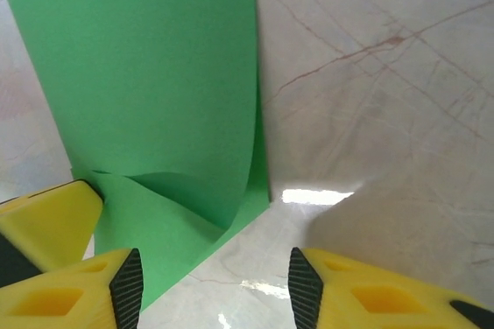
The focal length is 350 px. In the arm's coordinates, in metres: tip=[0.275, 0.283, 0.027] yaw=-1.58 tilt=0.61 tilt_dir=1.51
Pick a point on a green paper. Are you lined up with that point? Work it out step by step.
Green paper: at (135, 16)
Spot straight below the gripper: (246, 230)
Error right in the picture ≈ -0.038 m
Error up in the picture ≈ 0.061 m
Picture right, in the arm's axes = (cos(yaw), sin(yaw)) = (cos(-1.58), sin(-1.58)) = (-0.009, -1.000)
Picture up, in the arm's axes = (-sin(yaw), cos(yaw)) = (1.000, -0.009)
Move = error right × picture right + error up × picture up = -0.038 × (-0.009, -1.000) + 0.061 × (1.000, -0.009) = (0.061, 0.037) m
Goal = tip + move = (0.275, 0.283) + (0.061, 0.037) = (0.336, 0.320) m
Distance to move = √(0.061² + 0.037²) = 0.071 m
Lined up (within 0.02 m)? 0.071 ≥ 0.02, so no
